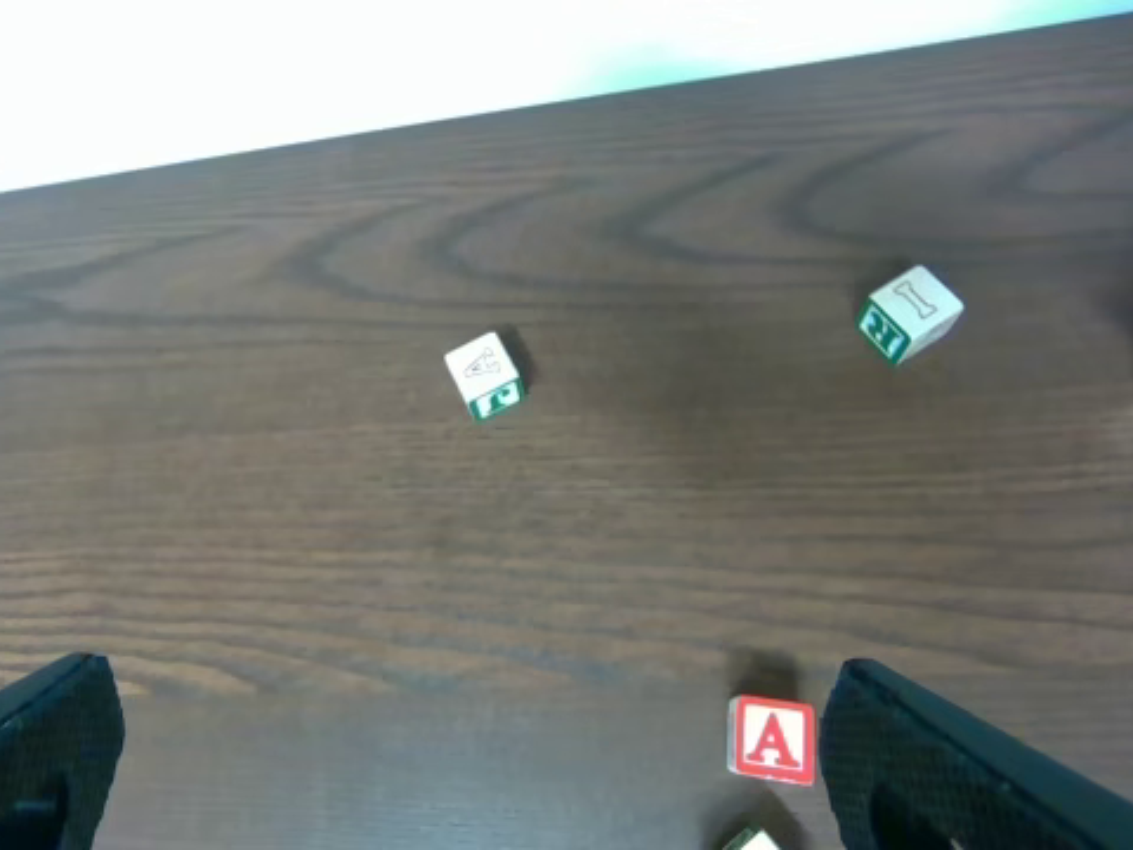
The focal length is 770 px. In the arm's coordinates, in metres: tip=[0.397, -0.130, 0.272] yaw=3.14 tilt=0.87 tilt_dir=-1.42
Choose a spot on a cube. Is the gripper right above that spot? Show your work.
Cube: at (487, 376)
Going straight down, the gripper lands at: (568, 738)
Error right in the picture ≈ -0.032 m
Error up in the picture ≈ 0.170 m
Picture right, in the arm's axes = (cos(yaw), sin(yaw)) = (cos(3.14), sin(3.14)) = (-1.000, 0.002)
Picture up, in the arm's axes = (-sin(yaw), cos(yaw)) = (-0.002, -1.000)
Move = error right · picture right + error up · picture up = -0.032 · (-1.000, 0.002) + 0.170 · (-0.002, -1.000) = (0.032, -0.170) m
New position = tip + move = (0.397, -0.130) + (0.032, -0.170) = (0.429, -0.300) m
Distance to move = √(0.032² + (-0.170)²) = 0.173 m
Lined up (within 0.02 m)? 0.173 ≥ 0.02, so no
